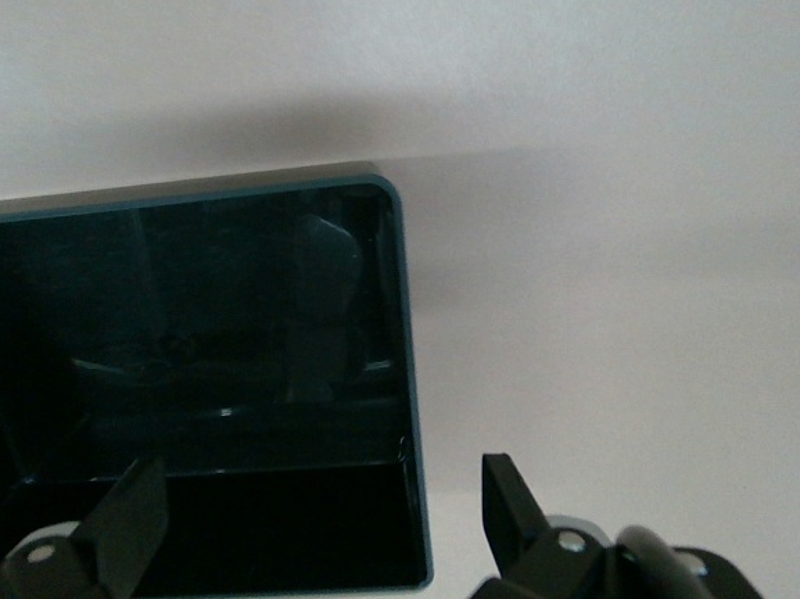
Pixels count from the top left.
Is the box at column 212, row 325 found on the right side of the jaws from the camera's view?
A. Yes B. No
B

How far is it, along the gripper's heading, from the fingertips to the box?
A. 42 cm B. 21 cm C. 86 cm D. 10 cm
B

